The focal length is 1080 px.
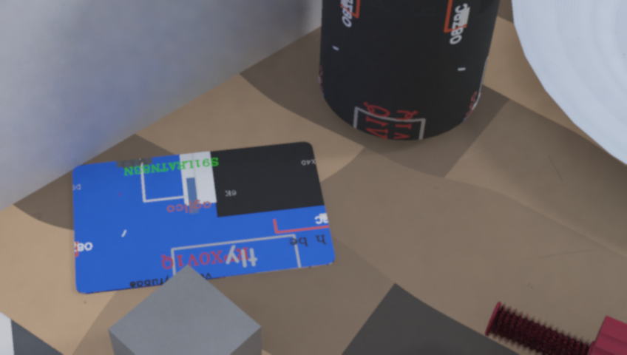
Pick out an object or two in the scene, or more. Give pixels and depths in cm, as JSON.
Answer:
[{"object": "card", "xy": [198, 217], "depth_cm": 37.2}]

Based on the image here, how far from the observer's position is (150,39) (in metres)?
0.368

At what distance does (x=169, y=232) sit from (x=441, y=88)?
10.5cm

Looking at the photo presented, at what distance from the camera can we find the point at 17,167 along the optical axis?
0.364 meters

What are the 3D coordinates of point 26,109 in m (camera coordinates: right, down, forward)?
(-0.093, -0.022, 0.349)

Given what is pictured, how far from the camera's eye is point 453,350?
1.125 feet

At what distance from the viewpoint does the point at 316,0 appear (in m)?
0.419

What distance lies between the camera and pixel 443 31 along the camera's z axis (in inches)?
13.69

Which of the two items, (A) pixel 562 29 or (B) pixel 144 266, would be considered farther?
(A) pixel 562 29

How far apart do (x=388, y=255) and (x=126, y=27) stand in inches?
4.55

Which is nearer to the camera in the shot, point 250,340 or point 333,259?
point 250,340

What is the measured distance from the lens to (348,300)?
13.92 inches

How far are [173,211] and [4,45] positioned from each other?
83 mm

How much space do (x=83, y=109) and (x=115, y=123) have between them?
1.9 centimetres

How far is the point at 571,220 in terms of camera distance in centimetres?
37.6

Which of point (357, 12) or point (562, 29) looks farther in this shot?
point (562, 29)

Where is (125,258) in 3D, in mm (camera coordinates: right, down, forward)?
(-63, 27, 361)

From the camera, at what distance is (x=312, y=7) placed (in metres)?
0.421
